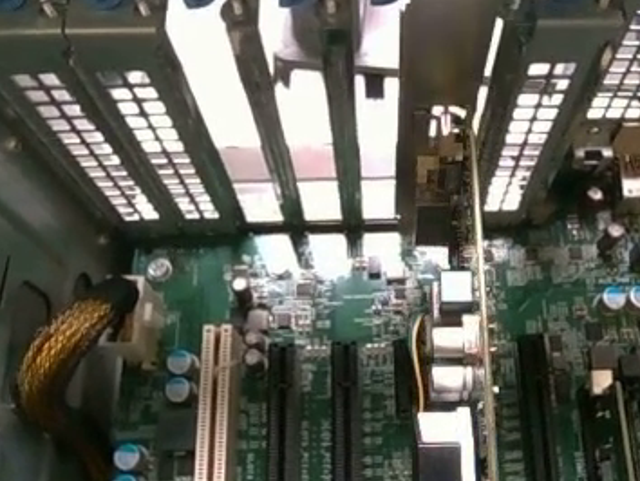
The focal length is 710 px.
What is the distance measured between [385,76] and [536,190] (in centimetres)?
7.8

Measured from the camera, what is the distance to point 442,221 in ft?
0.744

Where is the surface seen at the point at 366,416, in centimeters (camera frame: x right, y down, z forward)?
(1.5, 5.7, 23.0)

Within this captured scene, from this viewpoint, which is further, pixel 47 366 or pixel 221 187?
pixel 221 187

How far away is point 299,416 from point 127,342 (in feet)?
0.192

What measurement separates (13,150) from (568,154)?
17.0 centimetres

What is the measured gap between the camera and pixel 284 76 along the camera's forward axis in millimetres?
178

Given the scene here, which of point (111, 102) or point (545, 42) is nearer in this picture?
point (545, 42)

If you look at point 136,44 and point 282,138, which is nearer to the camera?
point 136,44

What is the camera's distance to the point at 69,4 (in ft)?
0.532

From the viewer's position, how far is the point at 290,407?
9.03 inches

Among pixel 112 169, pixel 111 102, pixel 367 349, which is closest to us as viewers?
pixel 111 102

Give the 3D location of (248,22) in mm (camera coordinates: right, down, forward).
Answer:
(-15, -48, 160)

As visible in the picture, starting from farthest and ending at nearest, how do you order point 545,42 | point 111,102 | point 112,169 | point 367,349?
point 367,349, point 112,169, point 111,102, point 545,42

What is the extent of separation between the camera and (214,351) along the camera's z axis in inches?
9.00

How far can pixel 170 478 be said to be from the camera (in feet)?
0.742

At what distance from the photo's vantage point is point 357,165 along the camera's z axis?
21.6cm

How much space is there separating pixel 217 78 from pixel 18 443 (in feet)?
0.354

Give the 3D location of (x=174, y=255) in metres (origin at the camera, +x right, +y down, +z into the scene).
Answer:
(-0.051, 0.006, 0.258)

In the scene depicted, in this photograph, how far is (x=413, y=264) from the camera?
0.820 feet

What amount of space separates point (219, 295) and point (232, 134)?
0.223 feet

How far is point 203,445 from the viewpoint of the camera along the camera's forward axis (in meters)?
0.218
